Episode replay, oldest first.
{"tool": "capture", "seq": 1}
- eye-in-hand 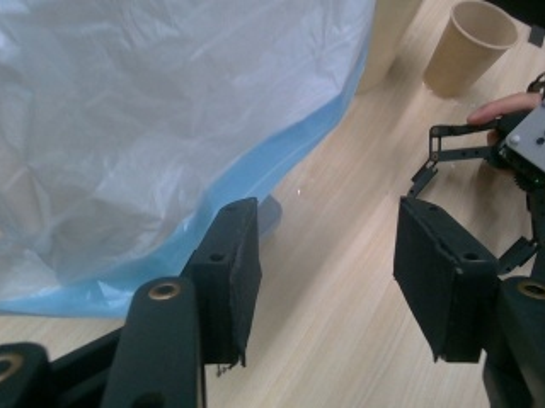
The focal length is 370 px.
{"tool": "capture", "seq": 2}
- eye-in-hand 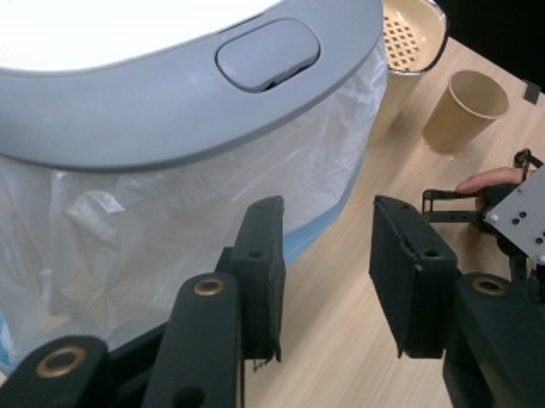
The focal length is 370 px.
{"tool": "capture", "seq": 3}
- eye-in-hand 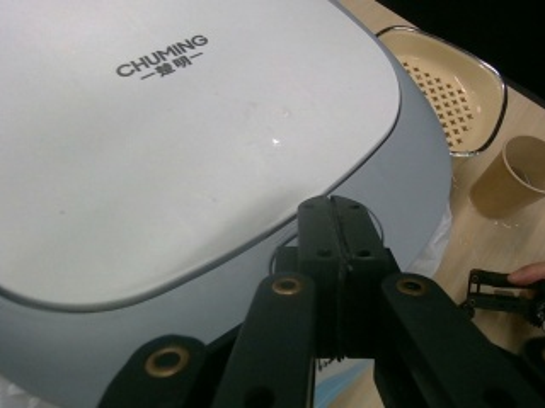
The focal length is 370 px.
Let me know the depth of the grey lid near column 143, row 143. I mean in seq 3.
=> It's about 115 millimetres away.
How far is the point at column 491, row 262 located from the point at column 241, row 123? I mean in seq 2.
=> Somewhere around 374 millimetres.
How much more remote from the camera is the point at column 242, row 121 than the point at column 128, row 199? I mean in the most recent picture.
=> Estimated 37 millimetres.
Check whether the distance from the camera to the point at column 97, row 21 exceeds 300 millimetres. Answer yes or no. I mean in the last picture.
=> no
